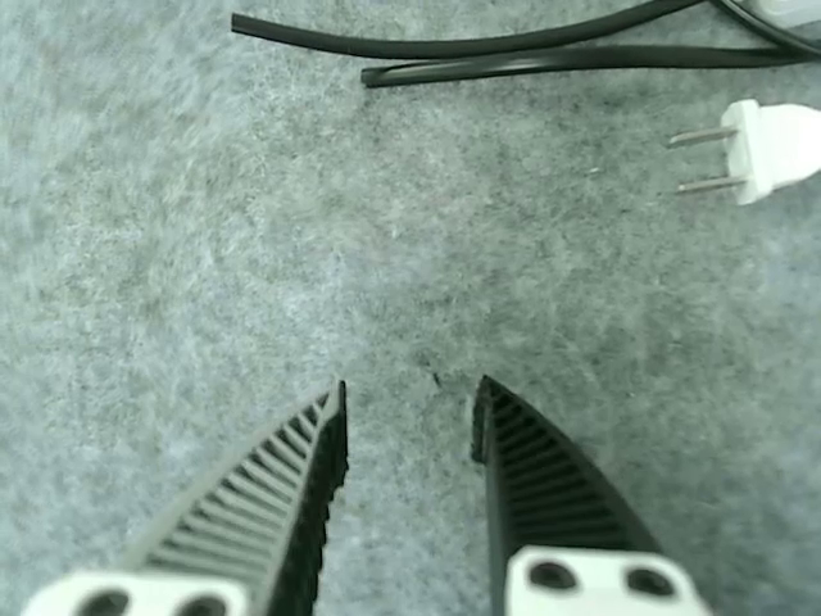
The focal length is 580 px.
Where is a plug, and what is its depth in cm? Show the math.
Location: (770, 146)
Opposite edges: (745, 100), (745, 204)
Span in pixels = 204 − 100 = 104 px
Actual span ≈ 2.5 cm
Distance from the camera = focal length × actual span / span in pixels = 580 × 2.5 / 104 = 13.9 cm
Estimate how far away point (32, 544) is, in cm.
16.3
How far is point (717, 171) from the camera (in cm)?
15.2
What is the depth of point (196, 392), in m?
0.163
